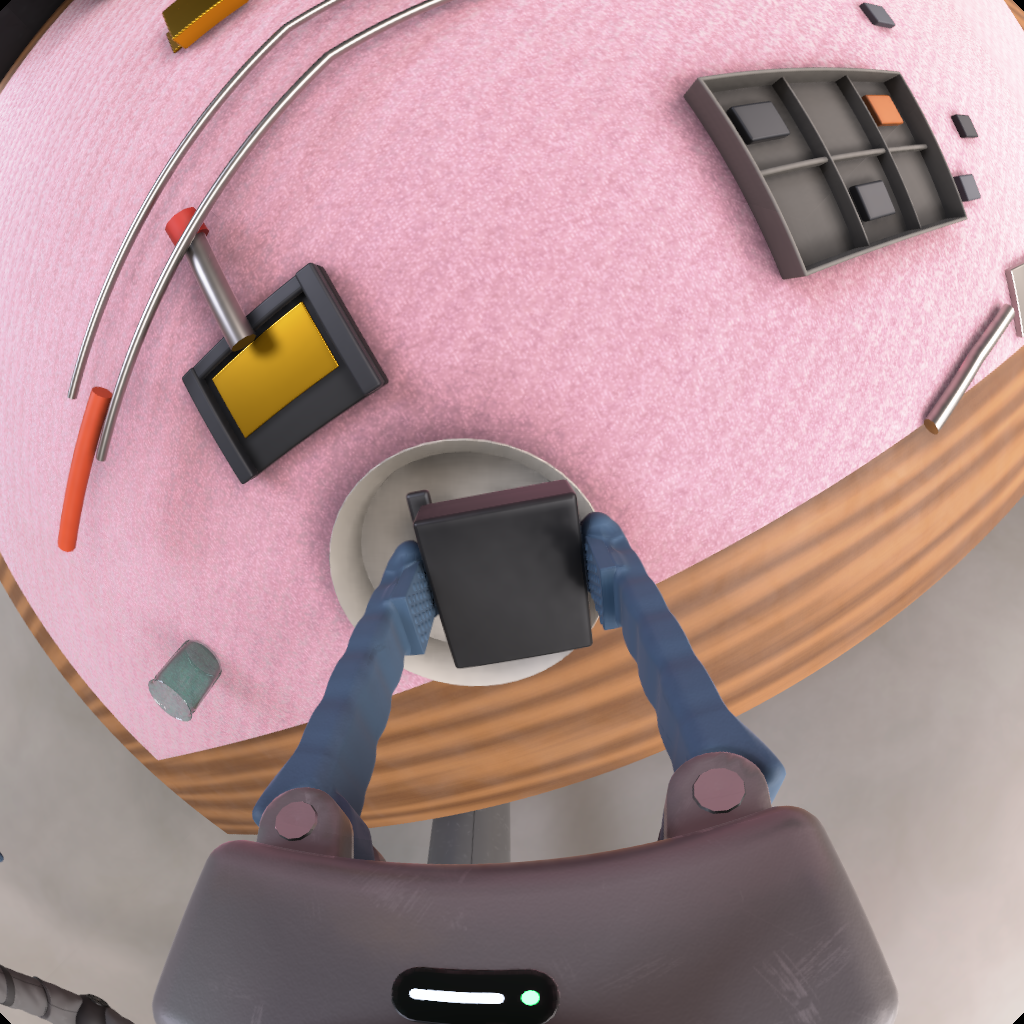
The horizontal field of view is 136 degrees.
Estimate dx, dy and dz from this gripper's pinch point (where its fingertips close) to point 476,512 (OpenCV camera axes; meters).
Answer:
(-0.010, -0.021, -0.024)

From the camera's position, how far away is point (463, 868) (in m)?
0.04

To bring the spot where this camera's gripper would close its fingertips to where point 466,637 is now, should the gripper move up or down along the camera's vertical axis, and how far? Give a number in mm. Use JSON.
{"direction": "down", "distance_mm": 29}

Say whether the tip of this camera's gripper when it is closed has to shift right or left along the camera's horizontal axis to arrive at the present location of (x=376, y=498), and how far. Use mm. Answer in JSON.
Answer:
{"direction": "left", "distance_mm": 77}

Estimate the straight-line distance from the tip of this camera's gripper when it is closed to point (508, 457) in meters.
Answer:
0.06

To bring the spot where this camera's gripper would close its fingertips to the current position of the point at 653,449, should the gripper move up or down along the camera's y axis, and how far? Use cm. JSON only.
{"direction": "up", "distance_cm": 5.8}

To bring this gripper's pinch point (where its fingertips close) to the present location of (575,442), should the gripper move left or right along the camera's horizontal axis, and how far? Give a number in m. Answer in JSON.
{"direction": "right", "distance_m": 0.037}

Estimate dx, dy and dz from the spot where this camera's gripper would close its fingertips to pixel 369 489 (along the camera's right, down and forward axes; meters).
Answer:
(-0.072, -0.033, 0.039)

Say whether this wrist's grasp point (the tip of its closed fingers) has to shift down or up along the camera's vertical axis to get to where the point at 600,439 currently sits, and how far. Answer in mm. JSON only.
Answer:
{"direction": "up", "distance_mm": 62}

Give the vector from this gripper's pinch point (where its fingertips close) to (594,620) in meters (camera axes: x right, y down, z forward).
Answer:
(0.049, 0.041, 0.064)

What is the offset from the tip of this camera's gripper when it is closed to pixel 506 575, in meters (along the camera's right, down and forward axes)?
(0.000, 0.002, -0.015)

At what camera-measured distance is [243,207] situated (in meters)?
0.18

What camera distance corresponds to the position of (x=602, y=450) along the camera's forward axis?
23.8 centimetres

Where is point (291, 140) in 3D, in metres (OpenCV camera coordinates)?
(-0.130, -0.219, 0.164)

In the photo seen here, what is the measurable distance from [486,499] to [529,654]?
6.8 centimetres

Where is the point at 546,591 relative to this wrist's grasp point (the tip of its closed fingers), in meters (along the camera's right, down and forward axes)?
(0.015, 0.009, -0.012)

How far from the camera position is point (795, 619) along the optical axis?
11.80 inches

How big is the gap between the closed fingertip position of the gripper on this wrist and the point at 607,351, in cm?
12.8

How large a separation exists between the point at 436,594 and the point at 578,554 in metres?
0.06

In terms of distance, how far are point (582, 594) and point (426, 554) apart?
0.06 metres
